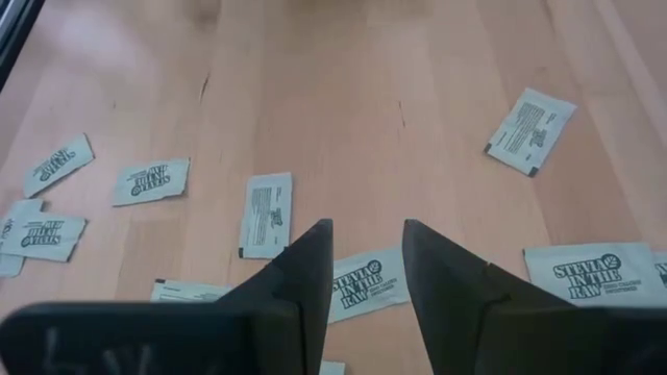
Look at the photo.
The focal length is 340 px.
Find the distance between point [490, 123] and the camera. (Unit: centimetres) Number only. 23.6
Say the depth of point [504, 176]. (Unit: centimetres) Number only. 21.8
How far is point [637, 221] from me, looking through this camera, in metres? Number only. 0.194
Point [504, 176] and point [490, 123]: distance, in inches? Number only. 1.6
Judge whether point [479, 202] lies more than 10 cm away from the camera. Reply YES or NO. YES
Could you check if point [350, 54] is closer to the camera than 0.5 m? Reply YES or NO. YES
